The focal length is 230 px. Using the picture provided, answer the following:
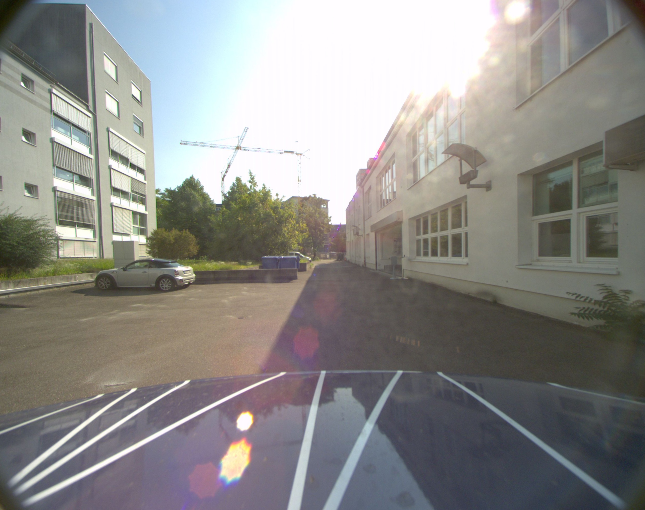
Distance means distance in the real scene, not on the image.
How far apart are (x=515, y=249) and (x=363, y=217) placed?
1861cm

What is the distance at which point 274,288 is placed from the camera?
10569 mm

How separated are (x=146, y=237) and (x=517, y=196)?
93.9 feet

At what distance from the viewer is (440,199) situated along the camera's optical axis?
28.1ft

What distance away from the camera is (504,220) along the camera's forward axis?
5.57m

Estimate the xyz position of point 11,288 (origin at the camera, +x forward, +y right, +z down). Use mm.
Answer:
(7667, -10570, 1035)

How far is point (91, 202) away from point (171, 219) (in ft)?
48.9

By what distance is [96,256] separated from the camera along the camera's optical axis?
17024 mm

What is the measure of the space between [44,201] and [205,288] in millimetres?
12381

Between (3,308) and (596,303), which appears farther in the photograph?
(3,308)

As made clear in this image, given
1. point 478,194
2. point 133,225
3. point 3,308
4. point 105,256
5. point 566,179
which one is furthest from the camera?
point 133,225

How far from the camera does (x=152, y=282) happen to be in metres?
9.48

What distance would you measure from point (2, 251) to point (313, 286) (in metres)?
11.0

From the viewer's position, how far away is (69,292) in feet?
30.7

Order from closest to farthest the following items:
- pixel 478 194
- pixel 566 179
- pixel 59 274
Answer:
pixel 566 179
pixel 478 194
pixel 59 274

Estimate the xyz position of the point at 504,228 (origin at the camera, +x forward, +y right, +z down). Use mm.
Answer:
(5569, 4434, -717)

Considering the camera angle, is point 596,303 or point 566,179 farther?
point 566,179

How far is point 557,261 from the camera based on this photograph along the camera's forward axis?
5.14 meters

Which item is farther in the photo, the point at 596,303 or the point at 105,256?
the point at 105,256

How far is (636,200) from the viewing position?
10.5 feet

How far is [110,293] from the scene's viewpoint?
9468 mm

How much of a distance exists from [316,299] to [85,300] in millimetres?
8444

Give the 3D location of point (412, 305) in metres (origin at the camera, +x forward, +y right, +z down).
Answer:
(6.64, 2.59, 1.39)
